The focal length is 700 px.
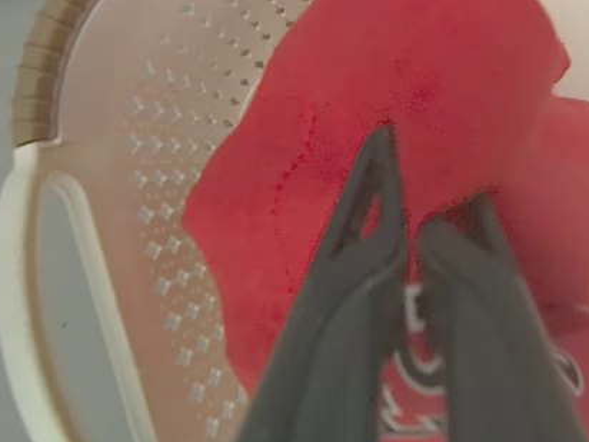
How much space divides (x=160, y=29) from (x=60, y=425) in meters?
0.128

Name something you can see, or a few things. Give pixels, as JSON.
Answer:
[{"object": "clothes", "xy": [435, 40]}]

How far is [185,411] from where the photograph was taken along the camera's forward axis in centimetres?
23.4

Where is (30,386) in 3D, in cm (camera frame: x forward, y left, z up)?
(18.7, 6.0, -3.8)

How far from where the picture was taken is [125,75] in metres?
0.241

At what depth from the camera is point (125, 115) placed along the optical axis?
9.58 inches

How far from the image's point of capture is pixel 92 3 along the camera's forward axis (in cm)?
21.9

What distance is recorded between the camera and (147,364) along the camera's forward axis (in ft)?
0.745

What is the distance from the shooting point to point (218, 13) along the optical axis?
0.266m

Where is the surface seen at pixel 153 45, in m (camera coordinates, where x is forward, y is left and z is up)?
(0.250, 0.048, 0.061)

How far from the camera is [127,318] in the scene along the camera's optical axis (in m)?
0.227

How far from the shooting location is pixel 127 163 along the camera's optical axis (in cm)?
24.5
